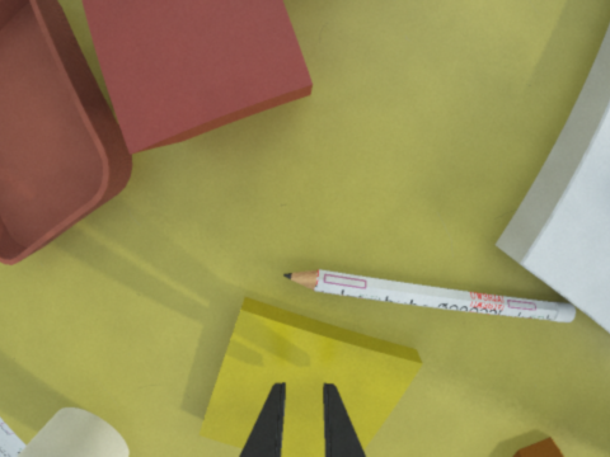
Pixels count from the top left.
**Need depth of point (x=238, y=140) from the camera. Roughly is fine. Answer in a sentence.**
It's 119mm away.

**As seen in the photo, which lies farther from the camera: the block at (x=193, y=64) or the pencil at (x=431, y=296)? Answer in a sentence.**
The pencil, it's more distant.

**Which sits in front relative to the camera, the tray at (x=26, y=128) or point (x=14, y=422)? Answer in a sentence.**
The tray at (x=26, y=128) is closer to the camera.

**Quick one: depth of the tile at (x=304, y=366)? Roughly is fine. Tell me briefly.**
133mm from the camera.

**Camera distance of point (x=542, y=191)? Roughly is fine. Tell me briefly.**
115mm, roughly.

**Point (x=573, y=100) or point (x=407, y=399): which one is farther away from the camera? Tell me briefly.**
Point (x=407, y=399), I'd say.

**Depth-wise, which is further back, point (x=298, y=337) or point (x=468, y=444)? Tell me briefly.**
Looks like point (x=468, y=444).

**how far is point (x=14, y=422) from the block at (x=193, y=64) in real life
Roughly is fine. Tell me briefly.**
242mm

